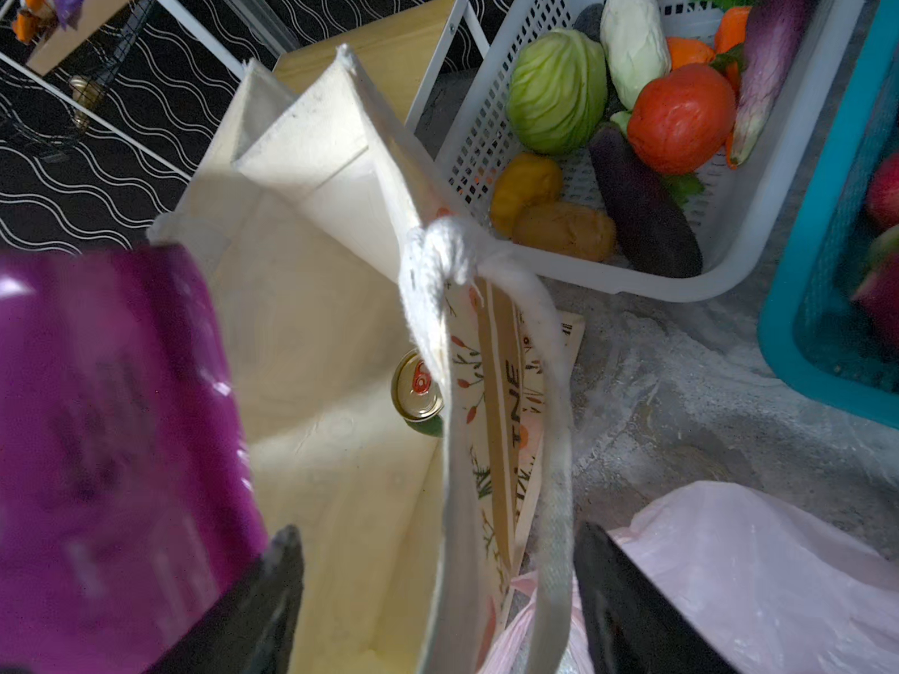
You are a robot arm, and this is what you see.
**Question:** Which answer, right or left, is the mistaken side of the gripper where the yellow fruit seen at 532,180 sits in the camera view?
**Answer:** left

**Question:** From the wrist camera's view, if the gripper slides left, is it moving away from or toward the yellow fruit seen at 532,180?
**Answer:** away from

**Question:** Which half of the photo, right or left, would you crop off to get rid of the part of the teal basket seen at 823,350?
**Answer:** right

